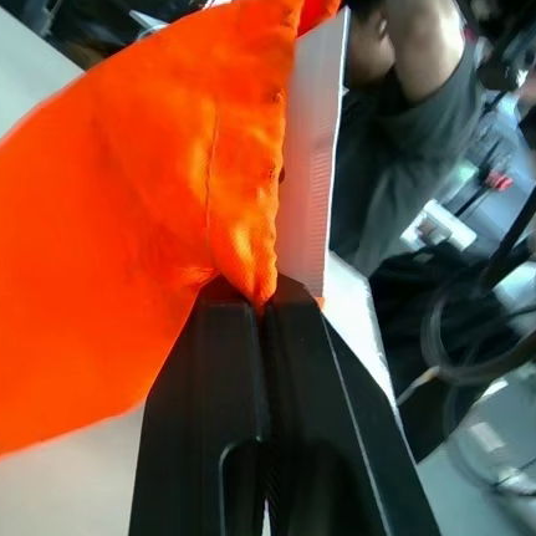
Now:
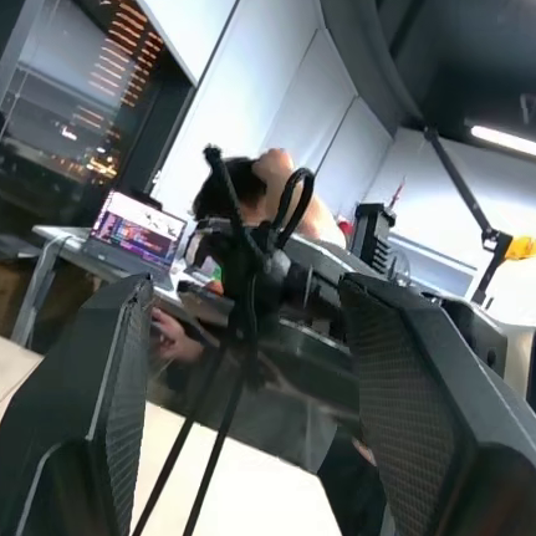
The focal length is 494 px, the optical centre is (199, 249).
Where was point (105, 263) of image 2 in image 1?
hidden
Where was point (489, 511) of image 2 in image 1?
on the gripper
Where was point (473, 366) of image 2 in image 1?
on the gripper
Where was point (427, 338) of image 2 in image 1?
on the gripper
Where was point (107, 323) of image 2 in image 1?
on the gripper
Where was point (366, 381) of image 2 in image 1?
on the gripper
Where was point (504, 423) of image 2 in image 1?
on the gripper
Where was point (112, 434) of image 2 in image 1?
on the gripper
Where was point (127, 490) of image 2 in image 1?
on the gripper
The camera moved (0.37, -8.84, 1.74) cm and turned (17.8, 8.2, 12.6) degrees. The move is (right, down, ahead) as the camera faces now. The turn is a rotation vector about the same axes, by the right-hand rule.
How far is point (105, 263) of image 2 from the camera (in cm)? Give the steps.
Same point in image 1: hidden, so can't triangulate
Depth ≈ 140.6 cm
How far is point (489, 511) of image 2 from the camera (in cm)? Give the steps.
Same point in image 1: it moves with the camera, so can't triangulate
Depth ≈ 6.3 cm
